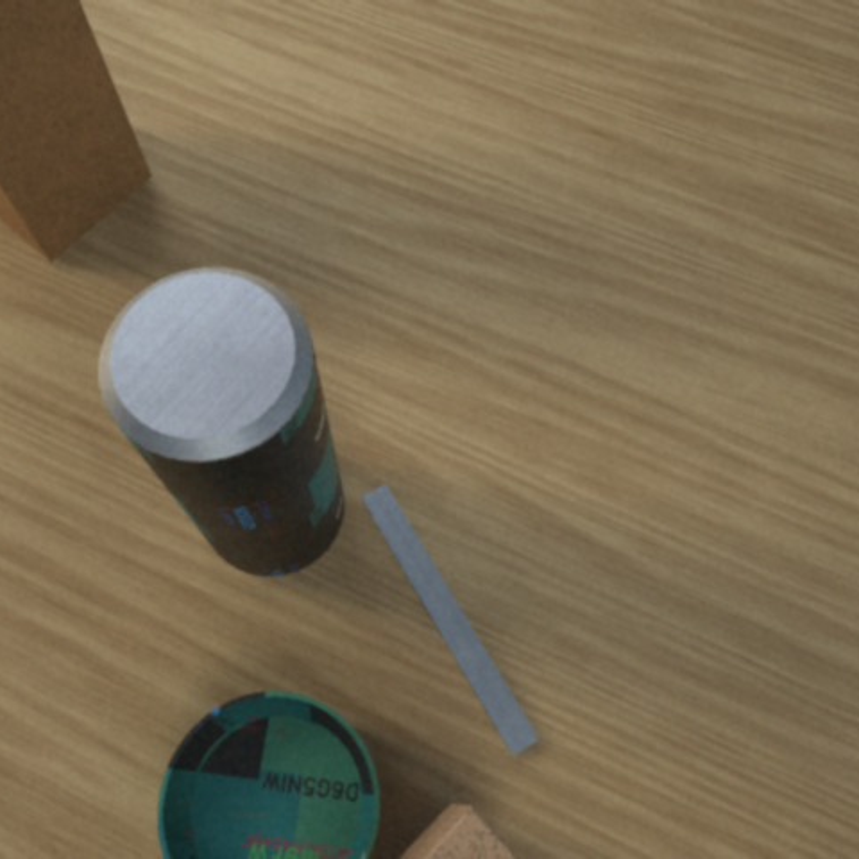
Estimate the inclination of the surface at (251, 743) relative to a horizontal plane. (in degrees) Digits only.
0
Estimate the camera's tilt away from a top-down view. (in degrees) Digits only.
22
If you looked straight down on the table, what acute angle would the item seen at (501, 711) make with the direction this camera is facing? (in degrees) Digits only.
34
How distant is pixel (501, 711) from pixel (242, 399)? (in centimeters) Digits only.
16.1
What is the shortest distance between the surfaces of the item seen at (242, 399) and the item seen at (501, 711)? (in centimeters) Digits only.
0.6
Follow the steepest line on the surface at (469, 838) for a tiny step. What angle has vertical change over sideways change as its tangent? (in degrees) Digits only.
0
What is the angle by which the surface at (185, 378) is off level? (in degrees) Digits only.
0
